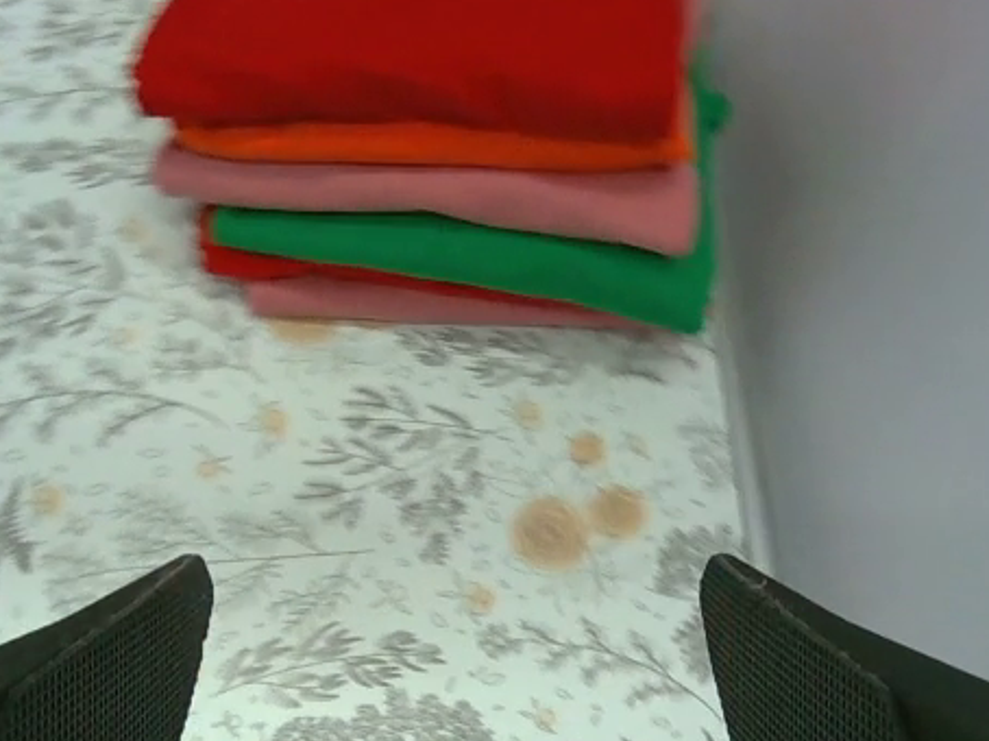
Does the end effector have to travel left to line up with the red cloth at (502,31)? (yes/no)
no
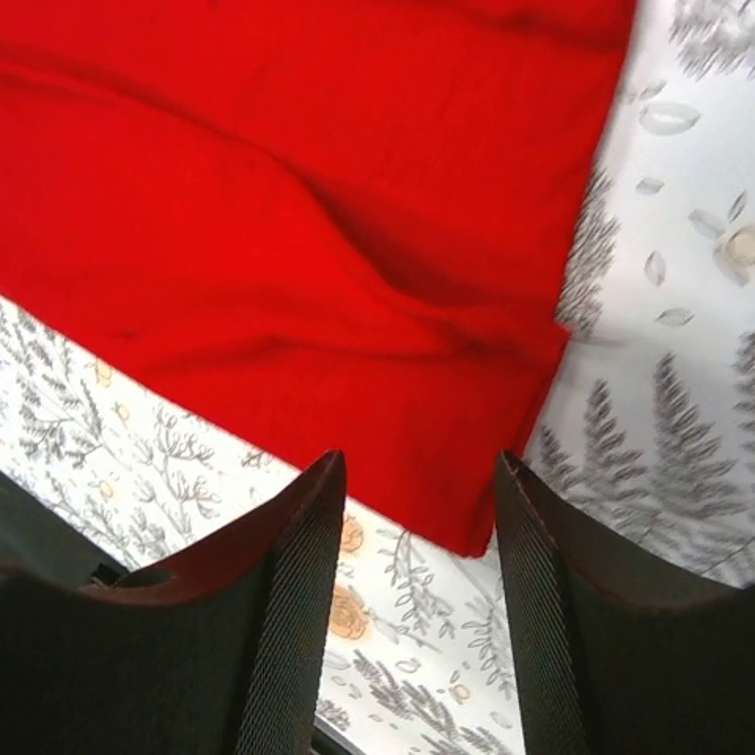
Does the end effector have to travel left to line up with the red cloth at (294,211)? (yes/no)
yes
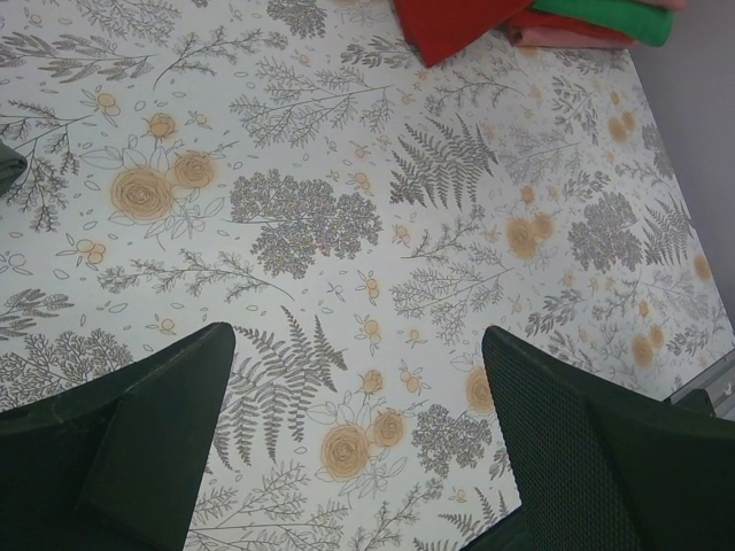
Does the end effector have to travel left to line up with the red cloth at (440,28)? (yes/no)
no
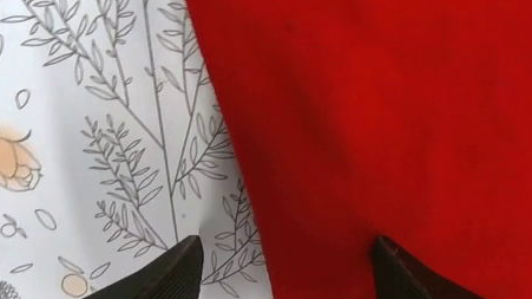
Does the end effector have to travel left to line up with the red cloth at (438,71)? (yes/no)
no
